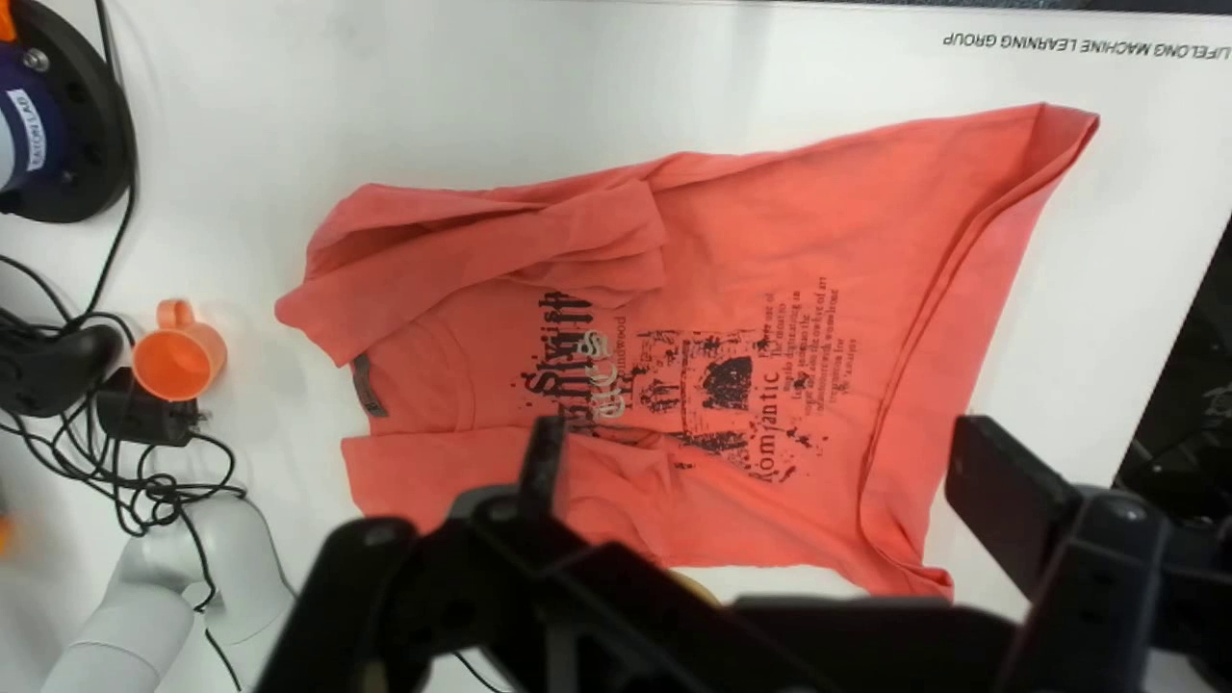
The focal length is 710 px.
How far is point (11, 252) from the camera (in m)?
0.553
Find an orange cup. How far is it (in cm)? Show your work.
Location: (181, 349)
Edge pixels: (156, 396), (197, 322)
Size in the image = √((197 - 156)² + (396 - 322)²) = 85 px
Actual size ≈ 6.4 cm
Depth = focal length · actual size / size in the image = 710 · 6.4 / 85 = 53.5 cm
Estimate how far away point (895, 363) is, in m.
0.514
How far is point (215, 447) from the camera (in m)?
0.624
